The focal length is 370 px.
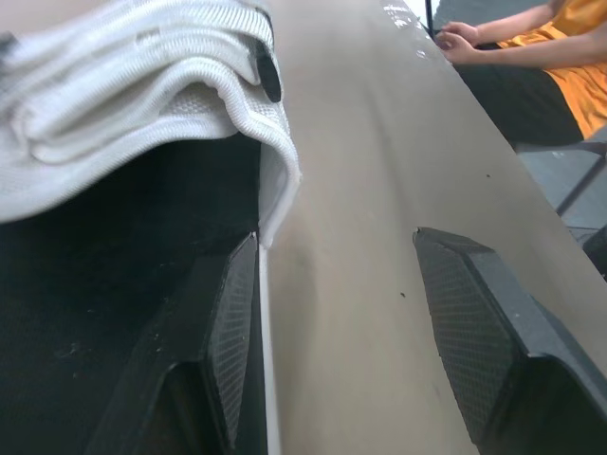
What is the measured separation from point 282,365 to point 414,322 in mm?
46

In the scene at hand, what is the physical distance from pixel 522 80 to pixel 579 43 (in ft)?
0.449

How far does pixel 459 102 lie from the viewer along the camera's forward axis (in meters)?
0.231

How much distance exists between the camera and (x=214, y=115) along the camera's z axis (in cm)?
10.5

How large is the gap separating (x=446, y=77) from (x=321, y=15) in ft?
0.344

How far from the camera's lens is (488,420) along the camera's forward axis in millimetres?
65

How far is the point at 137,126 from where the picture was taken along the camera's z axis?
0.104m

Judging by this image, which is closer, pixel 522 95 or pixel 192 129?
pixel 192 129

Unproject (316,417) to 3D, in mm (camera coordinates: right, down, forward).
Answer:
(3, 50, 98)

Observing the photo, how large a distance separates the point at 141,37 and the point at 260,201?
6.3 cm

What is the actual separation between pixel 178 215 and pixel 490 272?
0.093 meters

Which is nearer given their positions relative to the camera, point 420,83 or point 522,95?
point 420,83

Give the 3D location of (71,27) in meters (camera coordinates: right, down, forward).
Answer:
(-0.072, -0.061, 0.115)

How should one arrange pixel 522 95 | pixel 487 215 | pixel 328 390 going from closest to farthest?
pixel 328 390 → pixel 487 215 → pixel 522 95

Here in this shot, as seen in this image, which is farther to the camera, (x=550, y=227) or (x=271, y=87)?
(x=550, y=227)

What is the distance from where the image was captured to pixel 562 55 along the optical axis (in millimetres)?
839

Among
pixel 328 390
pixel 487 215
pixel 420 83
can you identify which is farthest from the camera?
pixel 420 83

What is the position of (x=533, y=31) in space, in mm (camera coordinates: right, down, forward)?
(568, -484, 932)

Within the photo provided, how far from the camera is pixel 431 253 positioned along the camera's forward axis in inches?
3.97

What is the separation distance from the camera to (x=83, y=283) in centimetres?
10.3

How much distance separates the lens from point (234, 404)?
7.1cm

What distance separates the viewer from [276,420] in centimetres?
9.6

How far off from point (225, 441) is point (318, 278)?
0.067 m
